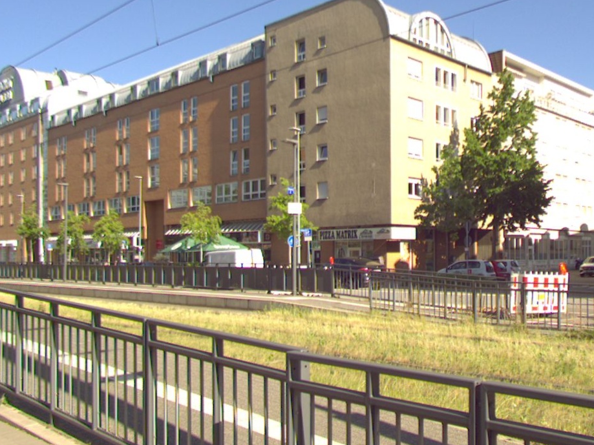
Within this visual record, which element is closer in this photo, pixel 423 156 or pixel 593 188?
pixel 423 156

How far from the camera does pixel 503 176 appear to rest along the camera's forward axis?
40.9 metres

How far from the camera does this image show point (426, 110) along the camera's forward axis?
45542 mm

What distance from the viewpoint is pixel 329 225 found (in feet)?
153

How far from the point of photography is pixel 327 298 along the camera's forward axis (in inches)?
734

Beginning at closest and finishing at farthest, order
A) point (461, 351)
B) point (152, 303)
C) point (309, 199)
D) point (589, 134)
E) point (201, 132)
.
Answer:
1. point (461, 351)
2. point (152, 303)
3. point (309, 199)
4. point (201, 132)
5. point (589, 134)

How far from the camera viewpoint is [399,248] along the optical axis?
4530 cm

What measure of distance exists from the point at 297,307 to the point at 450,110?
1383 inches

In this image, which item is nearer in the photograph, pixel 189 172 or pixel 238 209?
pixel 238 209

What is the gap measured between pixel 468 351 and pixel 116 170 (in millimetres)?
66601

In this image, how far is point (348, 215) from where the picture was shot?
4532 centimetres

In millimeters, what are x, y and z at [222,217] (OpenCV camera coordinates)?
(-6406, -382, 57602)

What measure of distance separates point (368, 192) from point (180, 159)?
24869 mm

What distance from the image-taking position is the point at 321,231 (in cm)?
4916

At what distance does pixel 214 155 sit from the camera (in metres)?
58.8

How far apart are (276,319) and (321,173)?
3226 cm

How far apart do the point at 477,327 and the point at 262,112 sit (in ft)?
143

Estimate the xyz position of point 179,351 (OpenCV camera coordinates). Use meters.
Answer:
(-1.79, 1.93, 10.13)

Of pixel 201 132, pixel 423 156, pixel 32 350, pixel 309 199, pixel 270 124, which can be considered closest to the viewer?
pixel 32 350

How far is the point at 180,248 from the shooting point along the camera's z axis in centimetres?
5321

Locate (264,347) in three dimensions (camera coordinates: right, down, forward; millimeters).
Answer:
(-523, 1972, 10534)

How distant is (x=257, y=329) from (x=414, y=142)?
108 ft

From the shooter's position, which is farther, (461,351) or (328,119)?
(328,119)
